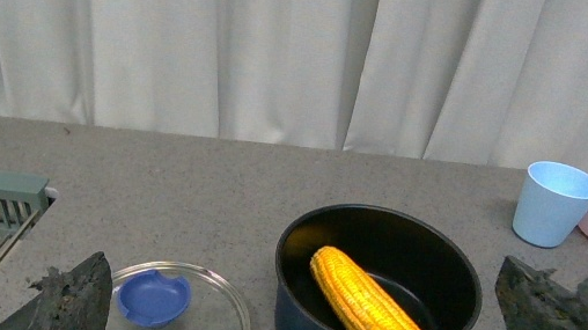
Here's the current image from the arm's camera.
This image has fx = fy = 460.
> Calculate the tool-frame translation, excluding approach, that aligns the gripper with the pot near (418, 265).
right 147 millimetres; down 225 millimetres
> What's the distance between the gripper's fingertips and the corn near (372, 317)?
about 294 millimetres
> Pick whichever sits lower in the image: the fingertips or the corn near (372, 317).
the corn near (372, 317)
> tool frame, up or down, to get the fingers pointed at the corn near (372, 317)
down
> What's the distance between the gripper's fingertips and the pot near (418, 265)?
about 381 millimetres
